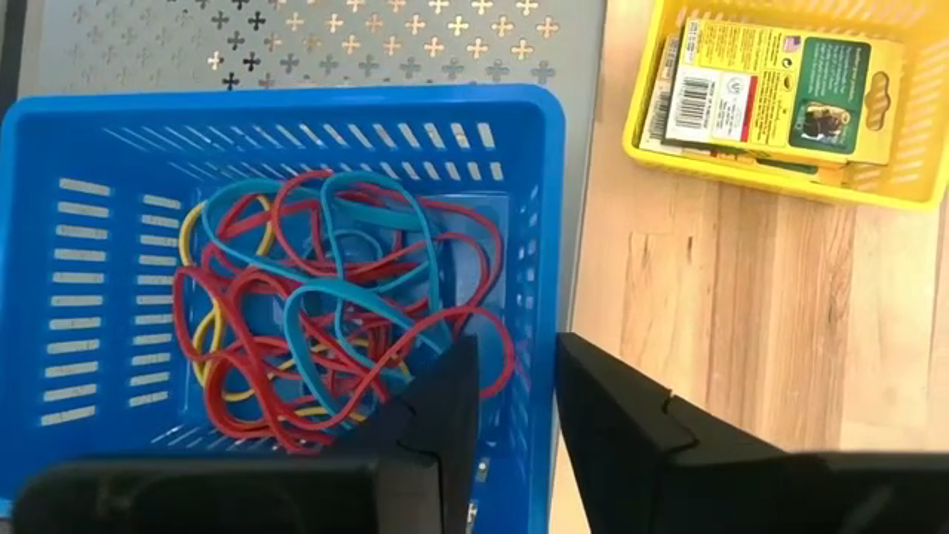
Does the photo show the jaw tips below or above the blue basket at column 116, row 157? below
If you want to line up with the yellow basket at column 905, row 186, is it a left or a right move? right
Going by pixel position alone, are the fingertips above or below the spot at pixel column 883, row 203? below
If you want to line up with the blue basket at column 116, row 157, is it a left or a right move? left
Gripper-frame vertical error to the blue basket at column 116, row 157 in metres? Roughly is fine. 0.03 m up
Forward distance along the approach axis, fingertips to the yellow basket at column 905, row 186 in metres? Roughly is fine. 0.15 m
